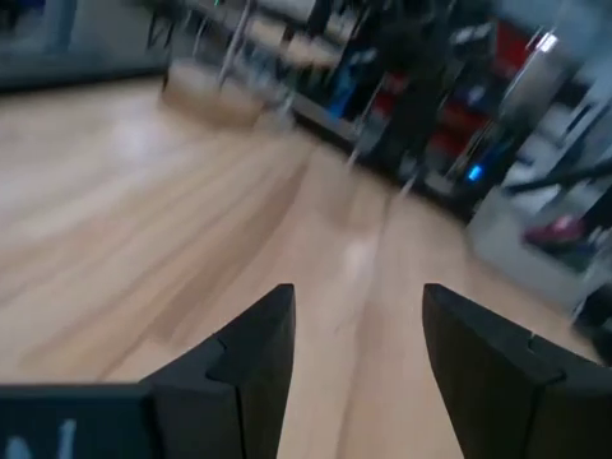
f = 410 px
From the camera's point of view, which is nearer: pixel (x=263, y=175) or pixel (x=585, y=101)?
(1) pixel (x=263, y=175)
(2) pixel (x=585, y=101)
1

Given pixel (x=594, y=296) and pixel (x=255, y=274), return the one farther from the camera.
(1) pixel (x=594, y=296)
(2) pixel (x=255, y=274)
1

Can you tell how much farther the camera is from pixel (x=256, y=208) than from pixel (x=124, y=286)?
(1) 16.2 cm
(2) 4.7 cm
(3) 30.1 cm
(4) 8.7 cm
1

